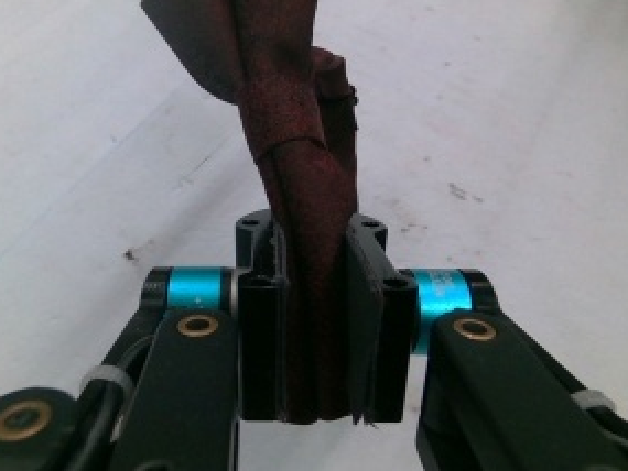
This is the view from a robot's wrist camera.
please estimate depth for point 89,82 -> 21.6 centimeters
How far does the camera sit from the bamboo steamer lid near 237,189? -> I don't see the bamboo steamer lid anywhere in the frame.
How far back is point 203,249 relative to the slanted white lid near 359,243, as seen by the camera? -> I can't find the slanted white lid in this picture.
